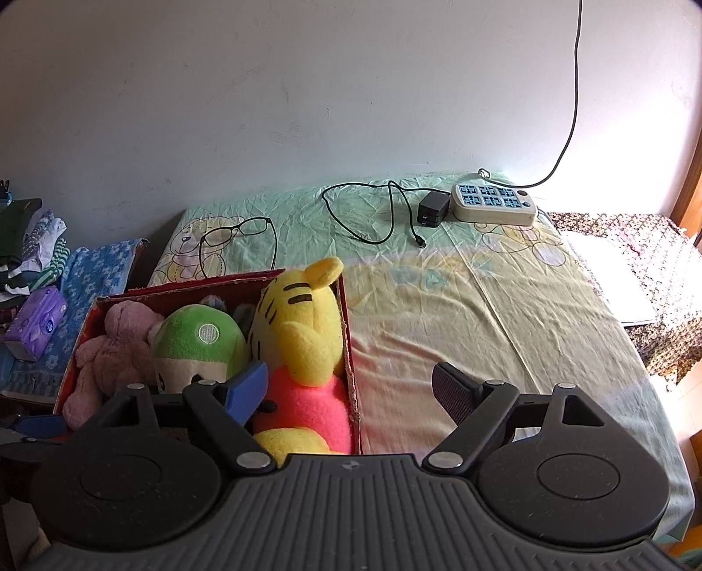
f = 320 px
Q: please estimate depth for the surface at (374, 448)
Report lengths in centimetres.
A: 30.9
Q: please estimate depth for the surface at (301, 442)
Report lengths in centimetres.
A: 17.1
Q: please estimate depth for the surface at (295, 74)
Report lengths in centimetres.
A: 51.8
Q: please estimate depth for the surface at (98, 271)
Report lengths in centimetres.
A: 55.8
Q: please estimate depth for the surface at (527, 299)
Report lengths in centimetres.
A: 43.5
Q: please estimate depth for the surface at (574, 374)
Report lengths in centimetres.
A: 34.1
